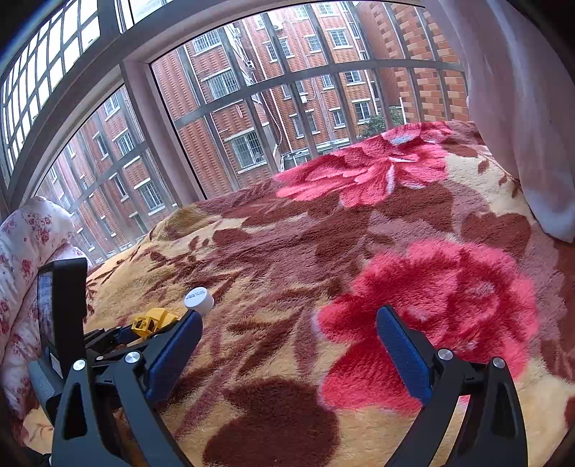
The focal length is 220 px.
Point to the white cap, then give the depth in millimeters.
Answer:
[198,301], 212 millimeters

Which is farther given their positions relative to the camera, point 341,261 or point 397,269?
point 341,261

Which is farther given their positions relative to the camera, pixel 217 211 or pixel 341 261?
pixel 217 211

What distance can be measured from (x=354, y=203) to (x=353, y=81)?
0.370 metres

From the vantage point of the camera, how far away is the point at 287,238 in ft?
0.896

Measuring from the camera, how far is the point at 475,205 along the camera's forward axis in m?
0.203

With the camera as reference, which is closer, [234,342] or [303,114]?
[234,342]

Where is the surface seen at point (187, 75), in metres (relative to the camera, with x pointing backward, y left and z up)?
(-0.371, 0.250, 0.423)

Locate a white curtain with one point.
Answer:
(521, 126)

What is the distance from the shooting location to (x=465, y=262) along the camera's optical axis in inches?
6.09

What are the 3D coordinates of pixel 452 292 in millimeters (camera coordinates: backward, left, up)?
(-140, -131, -35)

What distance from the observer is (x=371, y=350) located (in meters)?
0.136

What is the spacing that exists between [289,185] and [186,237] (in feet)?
0.693

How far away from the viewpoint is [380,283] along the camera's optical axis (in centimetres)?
17.6

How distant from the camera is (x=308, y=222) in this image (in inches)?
11.39

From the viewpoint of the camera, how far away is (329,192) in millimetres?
322

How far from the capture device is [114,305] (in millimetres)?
279

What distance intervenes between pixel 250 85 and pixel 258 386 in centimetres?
55.8

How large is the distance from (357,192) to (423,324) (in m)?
0.214
